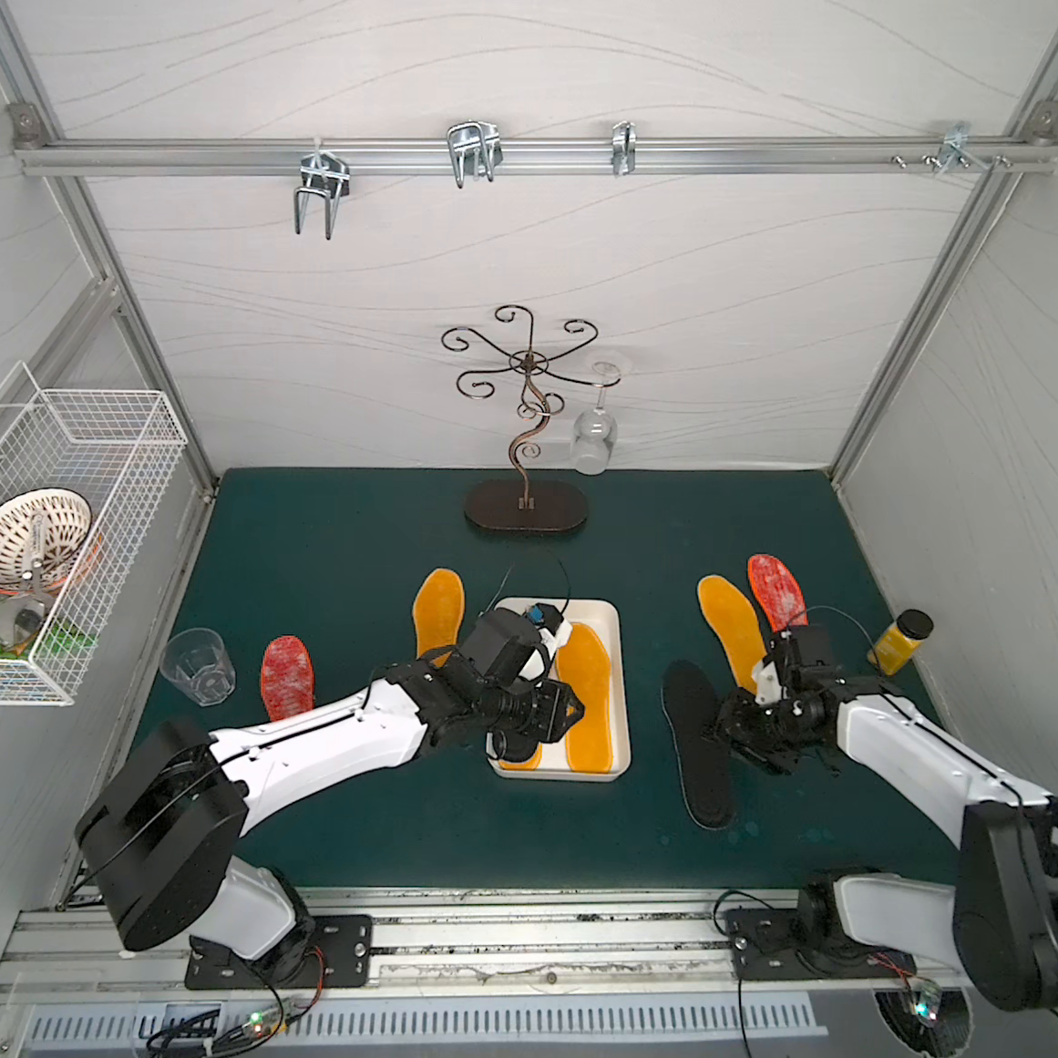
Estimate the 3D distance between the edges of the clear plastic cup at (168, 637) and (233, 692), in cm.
12.2
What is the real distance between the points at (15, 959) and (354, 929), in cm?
38.8
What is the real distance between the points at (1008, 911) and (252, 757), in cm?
50.6
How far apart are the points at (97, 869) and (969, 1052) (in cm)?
86.9
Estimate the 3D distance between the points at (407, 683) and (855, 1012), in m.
0.61
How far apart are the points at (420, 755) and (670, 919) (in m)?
0.41
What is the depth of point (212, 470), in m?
1.25
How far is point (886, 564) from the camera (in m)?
1.16
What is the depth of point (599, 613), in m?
1.02
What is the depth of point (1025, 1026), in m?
0.71
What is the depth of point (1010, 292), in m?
0.88
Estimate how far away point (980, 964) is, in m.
0.45
